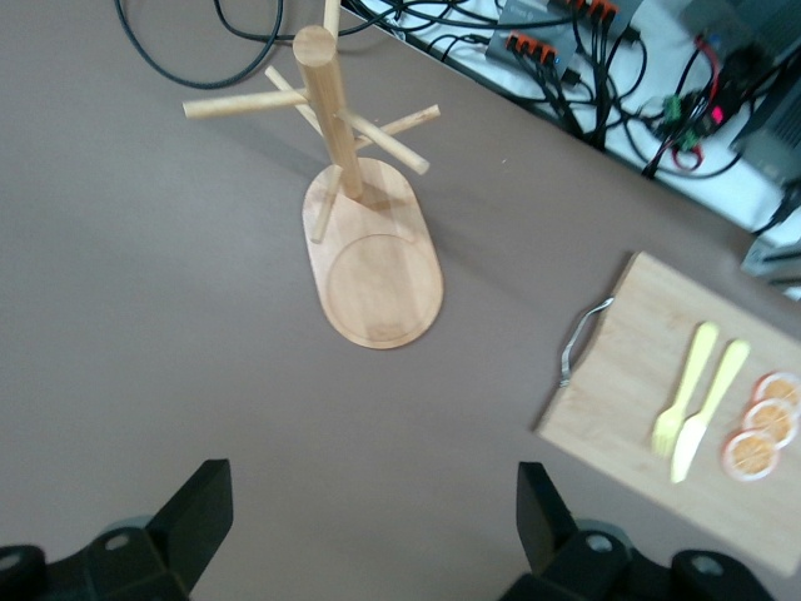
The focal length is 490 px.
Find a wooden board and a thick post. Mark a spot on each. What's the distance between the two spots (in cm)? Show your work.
Wooden board: pixel (598, 418), depth ≈ 54.0 cm
Thick post: pixel (316, 55), depth ≈ 26.9 cm
Difference in the image plane ≈ 37.7 cm
Depth difference = 54.0 - 26.9 = 27.1 cm
Straight-line distance = √(difference in the image plane² + depth difference²) = √(37.7² + 27.1²) = 46.4 cm
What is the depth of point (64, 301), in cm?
53.9
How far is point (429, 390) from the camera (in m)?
0.551
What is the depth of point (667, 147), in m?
0.563
